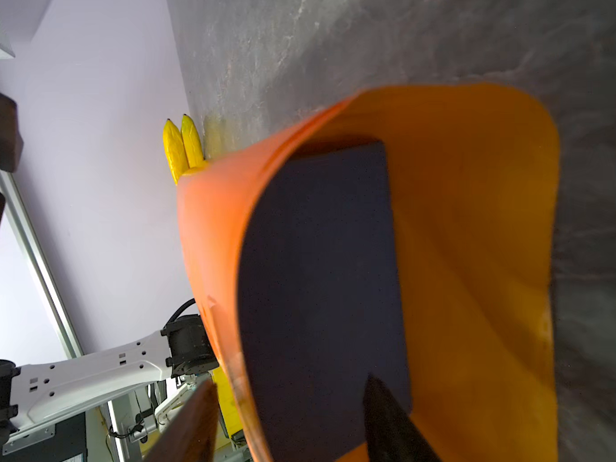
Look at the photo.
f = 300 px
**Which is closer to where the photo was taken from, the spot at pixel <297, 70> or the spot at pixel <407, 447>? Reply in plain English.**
The spot at pixel <407, 447> is closest.

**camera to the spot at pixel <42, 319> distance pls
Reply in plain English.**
Roughly 66.8 cm.

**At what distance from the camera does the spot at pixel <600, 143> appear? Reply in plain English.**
Estimated at 6.9 cm.

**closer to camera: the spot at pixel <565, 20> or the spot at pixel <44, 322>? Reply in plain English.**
The spot at pixel <565, 20> is closest.

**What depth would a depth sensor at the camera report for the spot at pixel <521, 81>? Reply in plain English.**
Roughly 7.9 cm from the viewpoint.

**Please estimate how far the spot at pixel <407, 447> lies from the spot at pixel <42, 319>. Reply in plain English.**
roughly 89.1 cm

